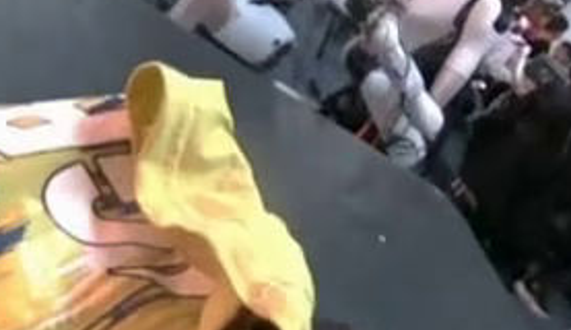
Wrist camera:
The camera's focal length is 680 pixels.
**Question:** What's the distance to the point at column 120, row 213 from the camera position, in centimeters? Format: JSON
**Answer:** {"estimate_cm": 32.8}

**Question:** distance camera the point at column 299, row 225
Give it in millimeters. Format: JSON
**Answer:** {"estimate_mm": 511}

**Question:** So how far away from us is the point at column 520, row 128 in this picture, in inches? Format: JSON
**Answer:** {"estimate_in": 127.9}

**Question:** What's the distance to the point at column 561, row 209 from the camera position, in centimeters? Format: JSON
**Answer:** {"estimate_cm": 311.5}

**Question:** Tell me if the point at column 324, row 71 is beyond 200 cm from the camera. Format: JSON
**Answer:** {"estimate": true}

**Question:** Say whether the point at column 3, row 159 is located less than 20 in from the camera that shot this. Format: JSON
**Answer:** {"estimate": true}

